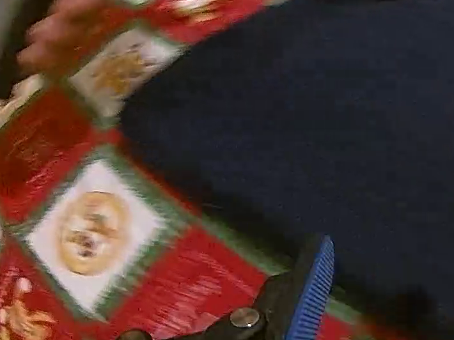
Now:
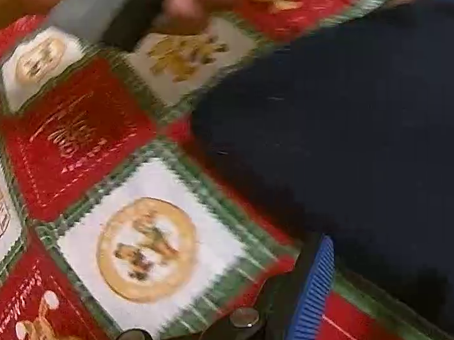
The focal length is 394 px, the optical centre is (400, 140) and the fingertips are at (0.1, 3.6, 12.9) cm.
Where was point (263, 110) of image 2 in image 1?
[185, 110]
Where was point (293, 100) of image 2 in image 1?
[211, 98]
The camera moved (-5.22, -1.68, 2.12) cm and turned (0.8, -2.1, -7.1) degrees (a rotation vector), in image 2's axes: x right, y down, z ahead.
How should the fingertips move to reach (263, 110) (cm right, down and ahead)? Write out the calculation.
In image 1: (185, 110)
Lens distortion: too large to triangulate
Depth by eye ~ 18.3 cm
Right of the camera ~ -6.6 cm
Down from the camera ~ -1.5 cm
Offset = (right, down, depth) - fingertips = (-6.6, -1.5, 18.3) - (0.1, 3.6, 12.9) = (-6.7, -5.1, 5.4) cm
Is that point where the fingertips would close? no
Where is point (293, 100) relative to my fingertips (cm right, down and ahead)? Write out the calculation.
In image 1: (211, 98)
Lens distortion: too large to triangulate
Depth by eye ~ 18.9 cm
Right of the camera ~ -5.3 cm
Down from the camera ~ -2.0 cm
Offset = (right, down, depth) - fingertips = (-5.3, -2.0, 18.9) - (0.1, 3.6, 12.9) = (-5.4, -5.6, 6.0) cm
Is that point where the fingertips would close? no
